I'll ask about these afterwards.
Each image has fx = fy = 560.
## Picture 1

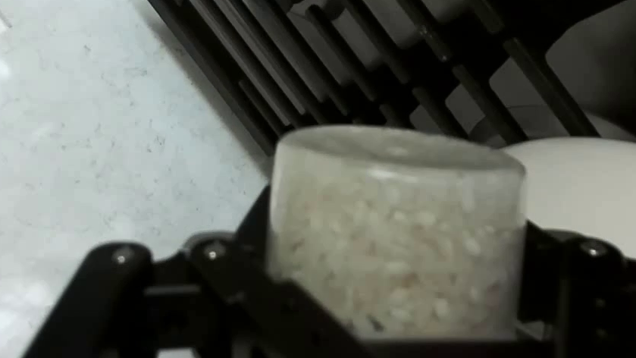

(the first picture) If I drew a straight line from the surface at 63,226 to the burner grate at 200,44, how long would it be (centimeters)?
Approximately 20.3 cm.

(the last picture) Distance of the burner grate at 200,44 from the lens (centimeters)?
Approximately 47.6 cm.

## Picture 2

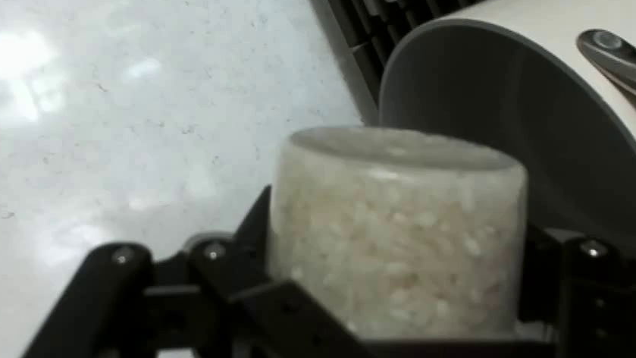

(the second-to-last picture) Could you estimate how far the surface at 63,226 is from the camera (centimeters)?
Approximately 47.8 cm.

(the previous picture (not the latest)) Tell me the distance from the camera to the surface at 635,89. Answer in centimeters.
Approximately 23.1 cm.

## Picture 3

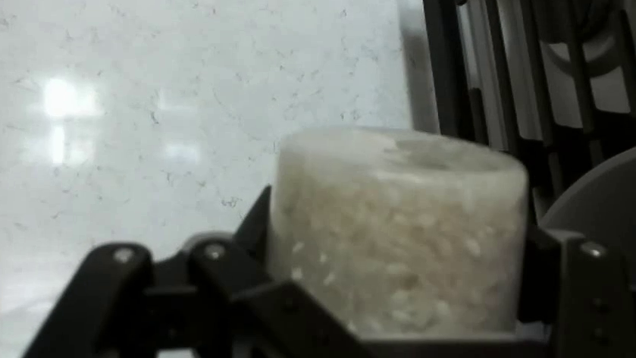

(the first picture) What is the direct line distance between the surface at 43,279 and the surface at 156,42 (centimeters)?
Approximately 24.8 cm.

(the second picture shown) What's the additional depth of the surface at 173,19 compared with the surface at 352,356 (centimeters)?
Approximately 51.2 cm.

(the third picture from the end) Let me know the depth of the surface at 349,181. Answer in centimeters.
Approximately 12.1 cm.

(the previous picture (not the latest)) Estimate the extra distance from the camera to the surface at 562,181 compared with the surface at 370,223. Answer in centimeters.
Approximately 29.3 cm.

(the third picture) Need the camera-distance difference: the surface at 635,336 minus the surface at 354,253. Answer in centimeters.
Approximately -2.9 cm.

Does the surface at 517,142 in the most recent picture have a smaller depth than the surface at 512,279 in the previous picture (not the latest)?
No.

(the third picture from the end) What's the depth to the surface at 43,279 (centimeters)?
Approximately 46.6 cm.

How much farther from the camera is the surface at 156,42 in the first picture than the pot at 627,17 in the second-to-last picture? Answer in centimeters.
28.4 cm.

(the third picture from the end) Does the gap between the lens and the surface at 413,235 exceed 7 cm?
Yes.

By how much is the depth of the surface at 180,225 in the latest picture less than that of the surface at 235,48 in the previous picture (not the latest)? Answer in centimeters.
14.2 cm.

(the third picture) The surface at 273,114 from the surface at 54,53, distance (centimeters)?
Approximately 20.5 cm.

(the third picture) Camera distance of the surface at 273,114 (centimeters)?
Approximately 52.9 cm.

